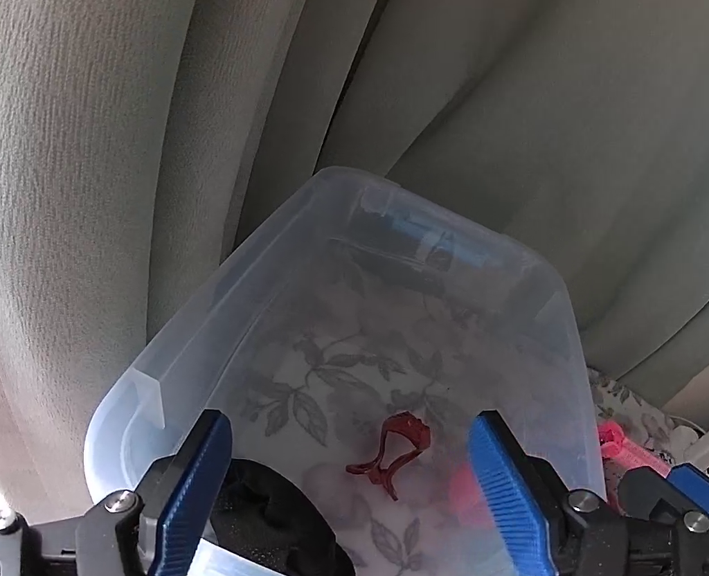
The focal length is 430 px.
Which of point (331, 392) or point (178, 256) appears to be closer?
point (178, 256)

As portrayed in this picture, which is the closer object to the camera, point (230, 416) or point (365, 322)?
point (230, 416)

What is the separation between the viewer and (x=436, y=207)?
1.034 feet

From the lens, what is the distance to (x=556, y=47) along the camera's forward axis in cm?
28.1

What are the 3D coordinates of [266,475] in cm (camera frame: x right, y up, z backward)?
(-4.9, -10.4, -21.6)

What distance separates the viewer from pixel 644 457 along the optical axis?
30.2 cm

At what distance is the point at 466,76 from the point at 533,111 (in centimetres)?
6.6

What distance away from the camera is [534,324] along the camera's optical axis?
0.300 m

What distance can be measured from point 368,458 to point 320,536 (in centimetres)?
11.4

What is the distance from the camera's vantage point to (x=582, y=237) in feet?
1.271

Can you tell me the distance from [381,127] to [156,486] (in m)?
0.366

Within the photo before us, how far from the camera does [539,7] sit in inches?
10.62

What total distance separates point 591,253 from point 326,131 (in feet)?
0.974

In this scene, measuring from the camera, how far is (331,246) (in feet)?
1.161

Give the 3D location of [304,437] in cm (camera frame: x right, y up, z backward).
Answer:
(-3.8, -11.4, -31.1)

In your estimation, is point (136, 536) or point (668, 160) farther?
point (668, 160)

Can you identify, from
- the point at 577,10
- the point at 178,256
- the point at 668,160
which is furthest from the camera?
the point at 668,160

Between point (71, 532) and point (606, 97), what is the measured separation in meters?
0.418

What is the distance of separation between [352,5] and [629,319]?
1.415 feet

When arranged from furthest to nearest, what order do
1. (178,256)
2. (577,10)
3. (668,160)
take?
(668,160) > (577,10) > (178,256)

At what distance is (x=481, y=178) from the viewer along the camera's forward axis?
38.1cm

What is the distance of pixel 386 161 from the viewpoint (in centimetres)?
40.0

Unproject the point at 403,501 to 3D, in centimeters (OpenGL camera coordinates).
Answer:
(3.7, -15.8, -28.6)
